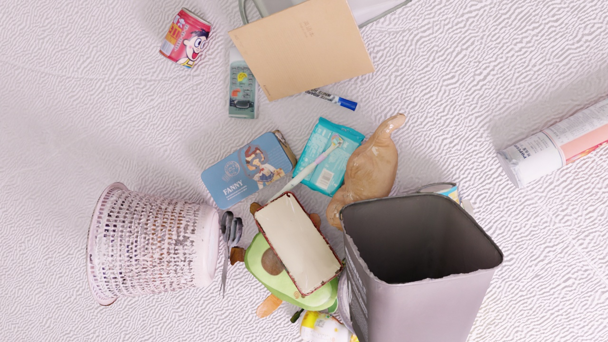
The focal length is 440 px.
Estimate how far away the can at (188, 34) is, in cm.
80.1
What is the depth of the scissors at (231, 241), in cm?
86.8
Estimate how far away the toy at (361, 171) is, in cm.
74.9
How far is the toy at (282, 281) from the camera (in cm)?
82.2
